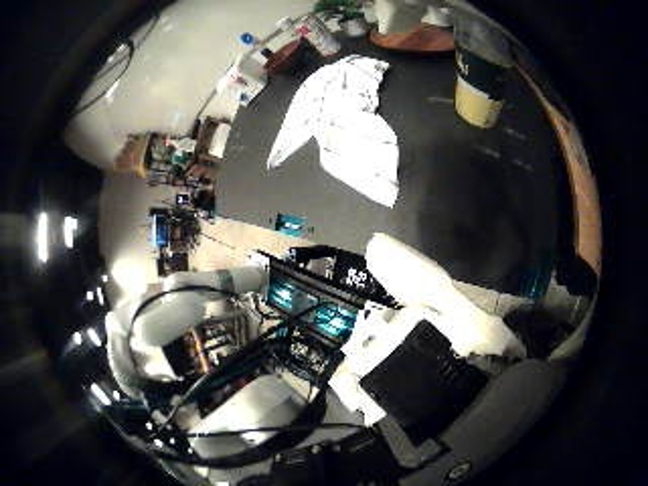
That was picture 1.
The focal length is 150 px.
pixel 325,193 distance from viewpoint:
0.31 metres.
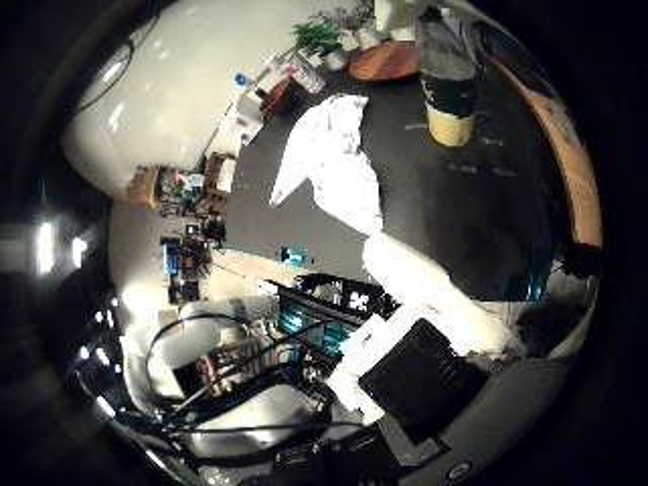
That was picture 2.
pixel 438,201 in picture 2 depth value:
0.22 metres.
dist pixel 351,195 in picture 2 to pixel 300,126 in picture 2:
0.30 metres.
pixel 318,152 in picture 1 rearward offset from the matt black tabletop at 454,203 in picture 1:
0.14 metres.
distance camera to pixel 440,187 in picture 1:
0.19 metres.
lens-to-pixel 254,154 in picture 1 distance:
0.47 metres.
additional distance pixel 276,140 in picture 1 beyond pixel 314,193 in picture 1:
0.05 metres.
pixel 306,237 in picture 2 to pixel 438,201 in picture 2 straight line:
0.30 metres.
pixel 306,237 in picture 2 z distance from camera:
0.39 metres.
